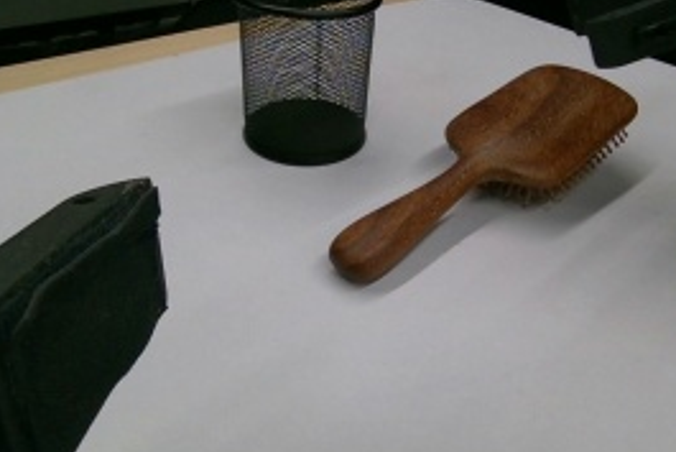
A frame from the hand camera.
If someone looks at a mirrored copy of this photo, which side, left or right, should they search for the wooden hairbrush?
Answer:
left
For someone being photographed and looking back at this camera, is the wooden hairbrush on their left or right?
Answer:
left
